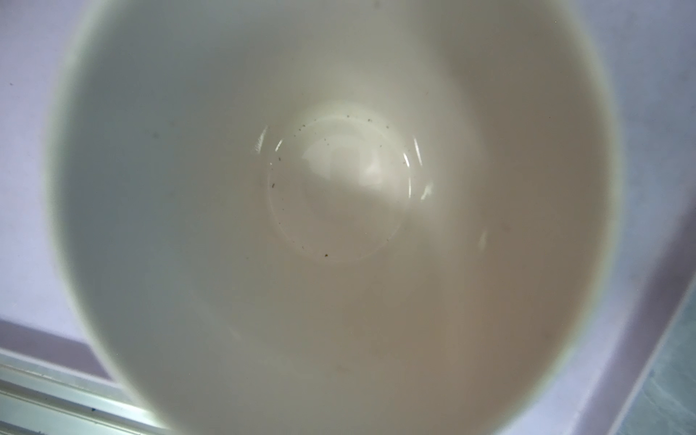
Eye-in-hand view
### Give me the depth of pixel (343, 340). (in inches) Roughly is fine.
~4 inches

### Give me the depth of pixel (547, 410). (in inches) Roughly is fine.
~5 inches

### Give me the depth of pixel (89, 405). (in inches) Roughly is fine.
~6 inches

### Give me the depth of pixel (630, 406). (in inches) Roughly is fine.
~5 inches

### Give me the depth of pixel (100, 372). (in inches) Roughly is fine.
~5 inches

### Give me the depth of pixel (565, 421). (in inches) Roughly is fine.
~5 inches

